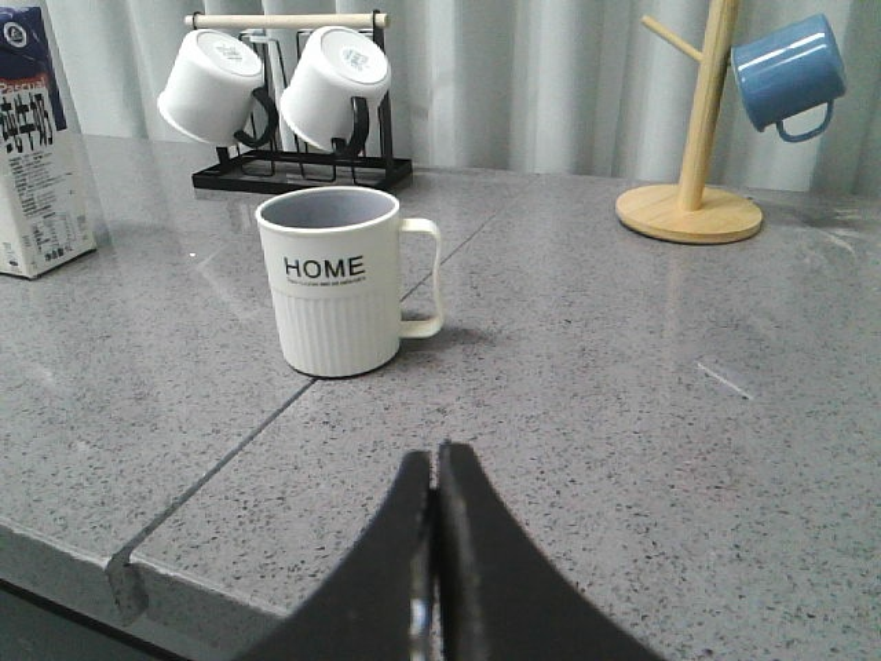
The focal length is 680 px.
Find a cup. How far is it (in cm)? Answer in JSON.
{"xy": [332, 251], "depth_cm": 36.3}
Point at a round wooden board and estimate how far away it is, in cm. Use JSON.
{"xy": [726, 219], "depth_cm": 59.3}
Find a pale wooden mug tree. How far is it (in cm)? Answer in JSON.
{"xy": [686, 212], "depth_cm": 61.0}
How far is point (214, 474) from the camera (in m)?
0.334
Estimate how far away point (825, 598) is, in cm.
26.1
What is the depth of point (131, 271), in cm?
56.2
